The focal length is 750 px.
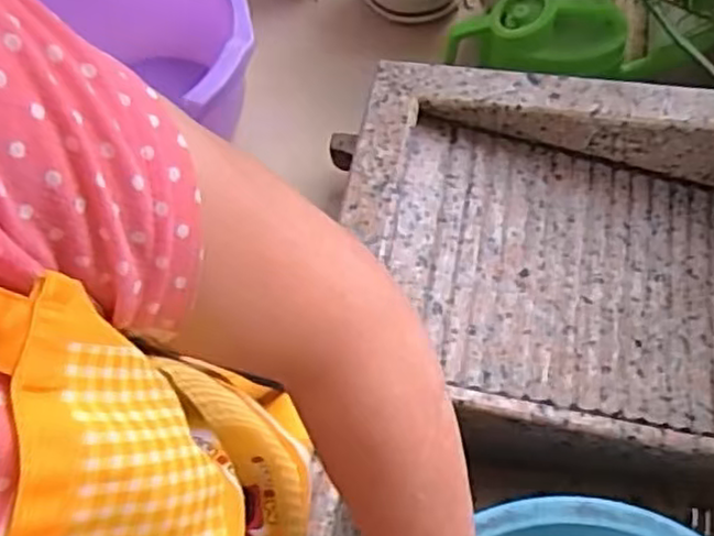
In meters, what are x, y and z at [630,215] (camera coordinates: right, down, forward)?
(0.271, -0.052, 0.713)

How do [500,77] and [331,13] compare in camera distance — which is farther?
[331,13]

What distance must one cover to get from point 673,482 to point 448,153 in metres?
0.39

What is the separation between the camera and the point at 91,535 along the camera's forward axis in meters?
0.24

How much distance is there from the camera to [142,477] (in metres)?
0.25

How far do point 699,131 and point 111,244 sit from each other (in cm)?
57.7

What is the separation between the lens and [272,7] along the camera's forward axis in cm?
113.1

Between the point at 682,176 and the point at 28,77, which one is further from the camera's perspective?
the point at 682,176

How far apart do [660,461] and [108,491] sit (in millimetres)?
549

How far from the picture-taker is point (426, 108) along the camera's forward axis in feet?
2.37

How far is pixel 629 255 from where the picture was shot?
69.5cm

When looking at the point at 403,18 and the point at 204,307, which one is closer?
the point at 204,307

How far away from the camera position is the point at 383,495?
36.6 cm

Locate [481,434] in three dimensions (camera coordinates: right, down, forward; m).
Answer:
(0.111, 0.148, 0.662)

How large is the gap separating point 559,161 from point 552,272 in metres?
0.12

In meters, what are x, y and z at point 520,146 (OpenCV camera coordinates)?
(0.165, -0.121, 0.736)

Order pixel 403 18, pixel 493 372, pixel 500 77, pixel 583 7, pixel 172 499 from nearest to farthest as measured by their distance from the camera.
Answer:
pixel 172 499, pixel 493 372, pixel 500 77, pixel 583 7, pixel 403 18

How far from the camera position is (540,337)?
65.2cm

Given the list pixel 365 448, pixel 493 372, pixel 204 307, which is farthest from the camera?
pixel 493 372

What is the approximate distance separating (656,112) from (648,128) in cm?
1.6

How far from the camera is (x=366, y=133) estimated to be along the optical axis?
0.70 meters

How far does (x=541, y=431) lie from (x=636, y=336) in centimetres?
12.8

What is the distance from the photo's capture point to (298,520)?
454 millimetres
